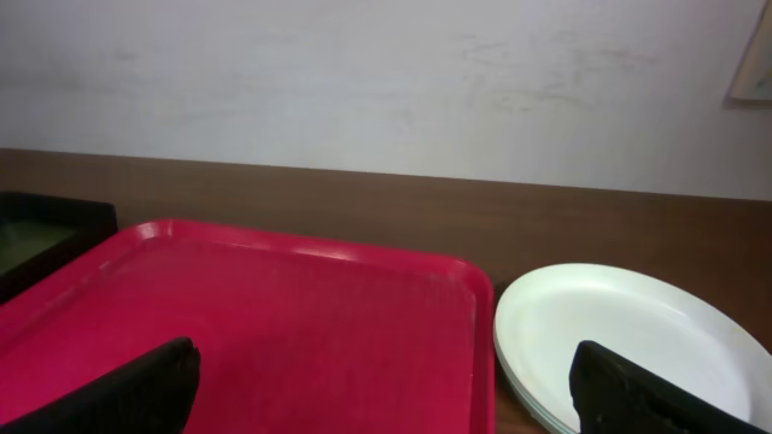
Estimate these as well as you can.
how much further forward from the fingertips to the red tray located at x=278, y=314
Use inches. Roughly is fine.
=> 8 inches
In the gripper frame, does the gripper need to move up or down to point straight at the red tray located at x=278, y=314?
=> down
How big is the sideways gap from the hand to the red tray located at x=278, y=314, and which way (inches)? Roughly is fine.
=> 4 inches to the left
